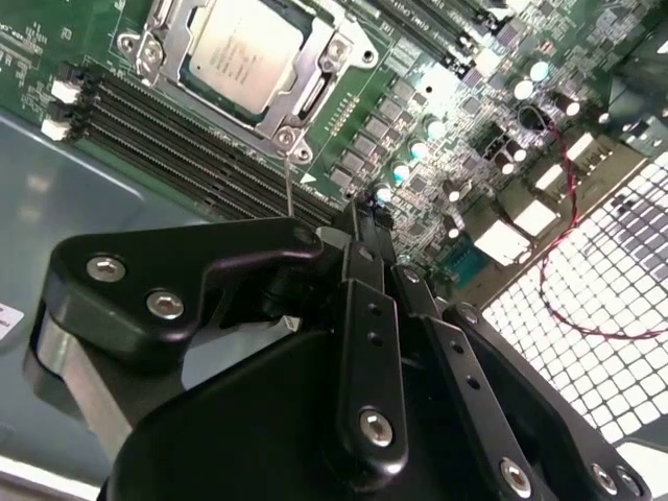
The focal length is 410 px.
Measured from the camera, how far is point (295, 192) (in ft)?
0.727

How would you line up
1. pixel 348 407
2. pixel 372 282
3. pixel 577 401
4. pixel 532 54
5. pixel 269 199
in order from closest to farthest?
pixel 348 407, pixel 372 282, pixel 577 401, pixel 532 54, pixel 269 199

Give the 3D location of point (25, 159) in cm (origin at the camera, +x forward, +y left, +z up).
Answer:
(19.2, 14.5, 4.2)

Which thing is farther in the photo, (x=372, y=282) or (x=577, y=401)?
(x=577, y=401)

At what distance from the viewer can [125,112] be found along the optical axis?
0.201 metres

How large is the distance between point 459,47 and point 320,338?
15.0cm

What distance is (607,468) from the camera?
0.264 feet

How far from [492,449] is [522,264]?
15.2 centimetres

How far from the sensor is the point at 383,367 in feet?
0.252

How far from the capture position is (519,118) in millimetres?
197

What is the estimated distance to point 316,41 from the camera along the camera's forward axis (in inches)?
6.97

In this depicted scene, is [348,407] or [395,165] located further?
[395,165]

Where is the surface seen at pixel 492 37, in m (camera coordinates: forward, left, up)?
(0.165, -0.064, 0.085)

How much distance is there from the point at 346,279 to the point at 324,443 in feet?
0.157

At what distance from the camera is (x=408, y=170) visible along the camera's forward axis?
205 mm

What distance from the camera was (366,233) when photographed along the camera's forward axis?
14.3 cm

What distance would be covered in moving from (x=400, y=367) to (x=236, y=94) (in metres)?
0.155

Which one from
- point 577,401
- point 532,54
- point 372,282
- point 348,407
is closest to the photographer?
point 348,407

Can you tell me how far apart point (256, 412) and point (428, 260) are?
0.190m

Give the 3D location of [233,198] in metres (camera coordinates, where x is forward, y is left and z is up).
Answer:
(0.224, 0.054, 0.027)

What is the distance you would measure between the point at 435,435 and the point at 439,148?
16.0 cm

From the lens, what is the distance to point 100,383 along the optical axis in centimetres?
6.4

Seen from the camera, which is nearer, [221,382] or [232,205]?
[221,382]
